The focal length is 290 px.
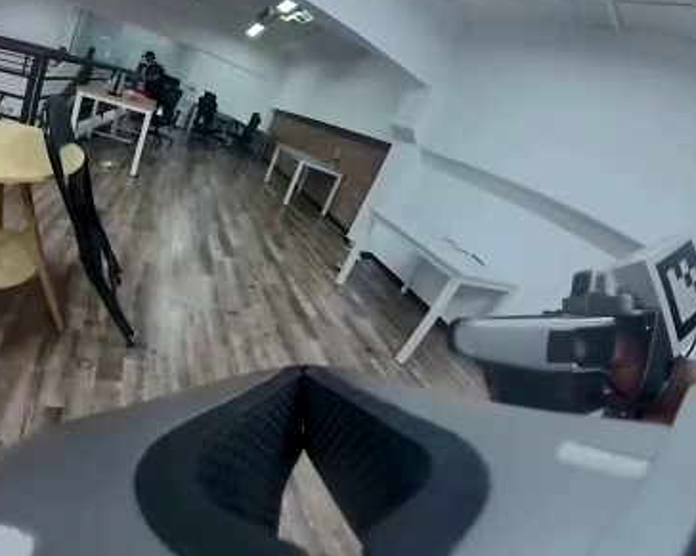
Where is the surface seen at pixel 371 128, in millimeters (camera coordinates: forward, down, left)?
(3818, -2133, -396)

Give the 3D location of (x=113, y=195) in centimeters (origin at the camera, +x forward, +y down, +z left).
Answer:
(184.0, -62.7, 192.9)

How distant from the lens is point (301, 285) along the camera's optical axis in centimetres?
225.2

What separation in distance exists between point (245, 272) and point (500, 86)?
289.1cm

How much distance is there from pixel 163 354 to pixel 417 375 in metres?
1.570

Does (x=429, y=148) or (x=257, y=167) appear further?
(x=257, y=167)

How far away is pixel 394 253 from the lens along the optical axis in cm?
334.5

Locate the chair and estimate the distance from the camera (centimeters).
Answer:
(87, 234), 66.6 centimeters

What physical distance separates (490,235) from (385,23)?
7.365 ft

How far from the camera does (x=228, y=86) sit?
5.246 meters

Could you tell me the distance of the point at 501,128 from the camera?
2334 millimetres

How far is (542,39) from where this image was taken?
6.323 ft

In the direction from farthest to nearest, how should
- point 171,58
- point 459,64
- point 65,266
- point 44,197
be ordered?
1. point 171,58
2. point 459,64
3. point 44,197
4. point 65,266

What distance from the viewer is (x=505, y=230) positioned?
240.8 cm

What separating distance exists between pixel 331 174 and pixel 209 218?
2550mm

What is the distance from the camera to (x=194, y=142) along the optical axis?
16.288 ft

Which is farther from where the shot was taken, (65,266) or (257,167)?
(257,167)

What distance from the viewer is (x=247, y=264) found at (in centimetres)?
209.9
